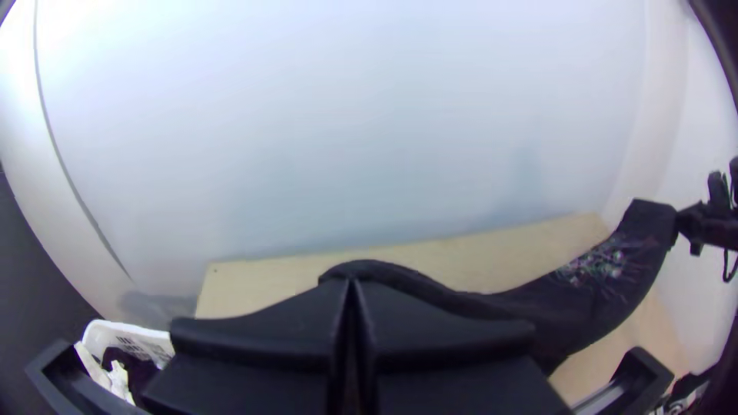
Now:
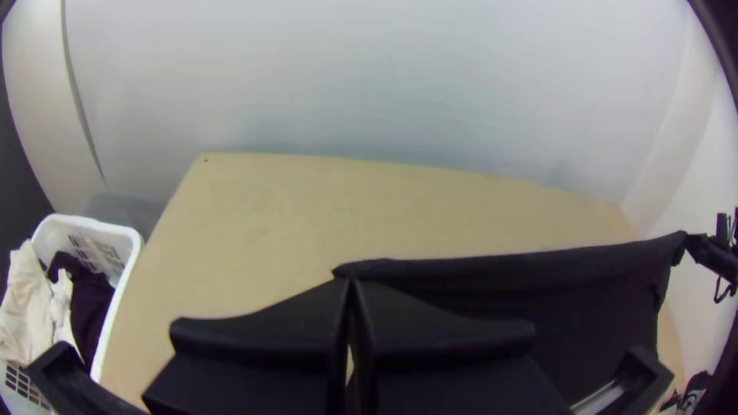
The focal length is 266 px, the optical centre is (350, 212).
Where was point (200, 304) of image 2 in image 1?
hidden
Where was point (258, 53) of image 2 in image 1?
[234, 188]
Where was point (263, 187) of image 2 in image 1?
[264, 293]
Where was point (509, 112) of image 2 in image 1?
[460, 179]
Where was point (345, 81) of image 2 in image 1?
[308, 197]
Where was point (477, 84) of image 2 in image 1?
[423, 167]
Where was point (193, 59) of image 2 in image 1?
[184, 197]
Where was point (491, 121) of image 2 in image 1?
[445, 192]
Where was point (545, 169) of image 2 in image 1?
[511, 210]
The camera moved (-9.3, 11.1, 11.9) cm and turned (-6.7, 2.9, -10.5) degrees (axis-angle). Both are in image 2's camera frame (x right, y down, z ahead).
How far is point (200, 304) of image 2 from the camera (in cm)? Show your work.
In image 1: hidden, so can't triangulate
Depth ~ 26.3 cm
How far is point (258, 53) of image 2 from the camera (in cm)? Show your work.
In image 1: (234, 188)
Lens distortion: too large to triangulate
Depth ~ 36.3 cm
